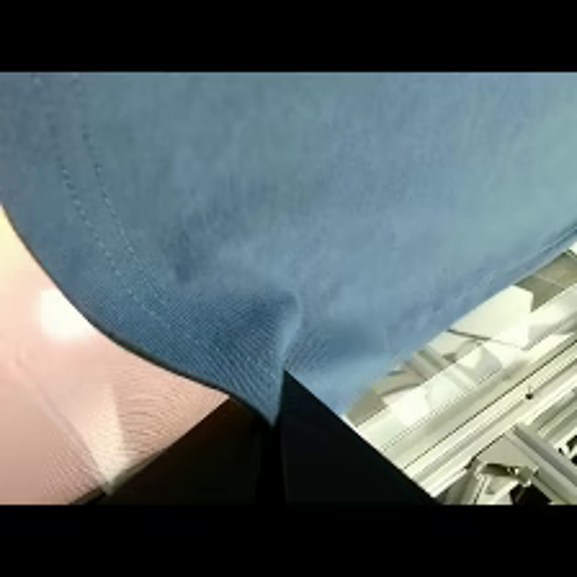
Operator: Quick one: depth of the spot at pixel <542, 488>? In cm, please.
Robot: 39.4
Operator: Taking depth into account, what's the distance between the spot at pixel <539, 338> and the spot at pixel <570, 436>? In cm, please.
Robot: 22.8
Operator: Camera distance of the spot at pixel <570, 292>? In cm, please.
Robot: 37.6
